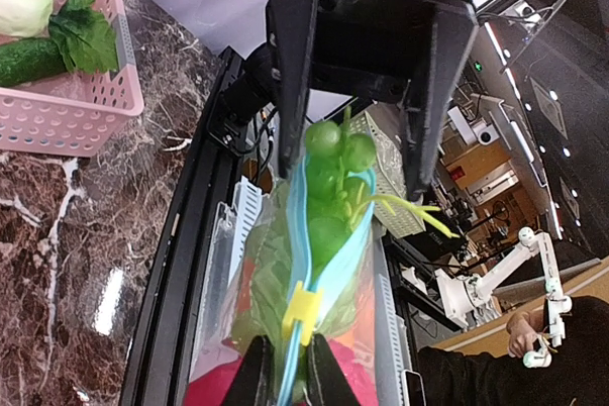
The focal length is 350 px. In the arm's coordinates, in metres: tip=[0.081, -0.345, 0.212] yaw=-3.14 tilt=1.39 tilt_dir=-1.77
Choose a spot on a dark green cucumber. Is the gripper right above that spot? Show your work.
Dark green cucumber: pixel (14, 63)
Going straight down, the gripper lands at: (78, 391)
Error right in the image ~ -0.181 m
Error up in the image ~ 0.205 m
Image right, in the arm's axes = (cos(yaw), sin(yaw)) = (cos(-3.14), sin(-3.14)) = (-1.000, -0.002)
Image up, in the arm's axes = (-sin(yaw), cos(yaw)) = (0.002, -1.000)
Move = error right * image right + error up * image up = -0.181 * (-1.000, -0.002) + 0.205 * (0.002, -1.000) = (0.181, -0.205) m
New position = tip + move = (0.081, -0.345) + (0.181, -0.205) = (0.262, -0.550) m
Distance to move = sqrt(0.181**2 + (-0.205)**2) = 0.273 m
Lined up (within 0.02 m)? 0.273 >= 0.02, so no
